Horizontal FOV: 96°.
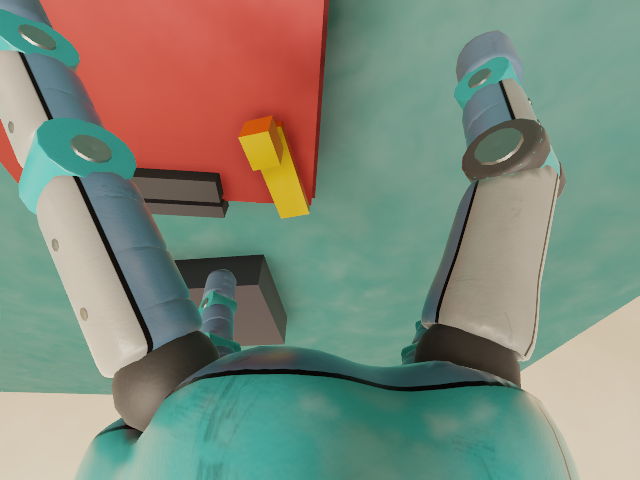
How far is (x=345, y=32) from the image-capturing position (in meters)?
0.149

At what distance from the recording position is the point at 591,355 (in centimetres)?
91.4

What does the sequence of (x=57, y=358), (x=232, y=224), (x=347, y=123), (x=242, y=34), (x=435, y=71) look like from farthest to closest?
1. (x=57, y=358)
2. (x=232, y=224)
3. (x=347, y=123)
4. (x=435, y=71)
5. (x=242, y=34)

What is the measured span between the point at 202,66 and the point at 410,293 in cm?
28.5

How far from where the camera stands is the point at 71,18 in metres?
0.102

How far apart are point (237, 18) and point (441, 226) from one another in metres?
0.208

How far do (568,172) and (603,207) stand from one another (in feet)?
0.190

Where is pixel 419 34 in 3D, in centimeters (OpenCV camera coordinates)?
(5.1, -10.6, 14.9)

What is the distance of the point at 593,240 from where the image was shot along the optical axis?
0.848 feet

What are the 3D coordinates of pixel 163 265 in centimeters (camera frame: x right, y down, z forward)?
(-2.7, 0.4, 5.0)

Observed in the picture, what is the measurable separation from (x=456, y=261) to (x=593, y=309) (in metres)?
0.427

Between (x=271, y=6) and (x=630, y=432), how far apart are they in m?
1.230

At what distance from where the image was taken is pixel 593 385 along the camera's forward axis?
0.849 meters

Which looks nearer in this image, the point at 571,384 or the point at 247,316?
the point at 247,316

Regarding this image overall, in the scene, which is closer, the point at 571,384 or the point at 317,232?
the point at 317,232

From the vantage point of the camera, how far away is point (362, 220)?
24.3cm

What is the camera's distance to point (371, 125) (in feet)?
0.603

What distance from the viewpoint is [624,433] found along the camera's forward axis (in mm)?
767

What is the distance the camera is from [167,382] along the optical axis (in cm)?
4.2

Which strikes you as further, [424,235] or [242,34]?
[424,235]

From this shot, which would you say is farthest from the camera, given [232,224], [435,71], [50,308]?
[50,308]

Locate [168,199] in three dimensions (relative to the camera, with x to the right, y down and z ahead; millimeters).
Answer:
(-79, -21, 150)

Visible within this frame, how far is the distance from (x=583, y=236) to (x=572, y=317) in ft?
0.536
